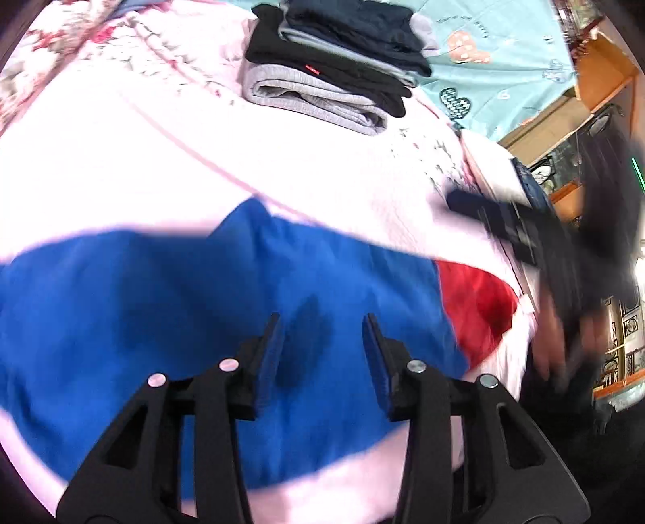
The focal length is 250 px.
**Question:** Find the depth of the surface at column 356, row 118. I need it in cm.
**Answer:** 34cm

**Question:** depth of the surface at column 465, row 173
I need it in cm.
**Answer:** 60cm

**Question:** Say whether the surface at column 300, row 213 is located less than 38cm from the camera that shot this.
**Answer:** Yes

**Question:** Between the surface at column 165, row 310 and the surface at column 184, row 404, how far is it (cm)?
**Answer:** 8cm

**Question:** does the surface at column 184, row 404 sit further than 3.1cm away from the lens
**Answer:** Yes

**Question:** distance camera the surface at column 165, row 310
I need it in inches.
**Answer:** 5in

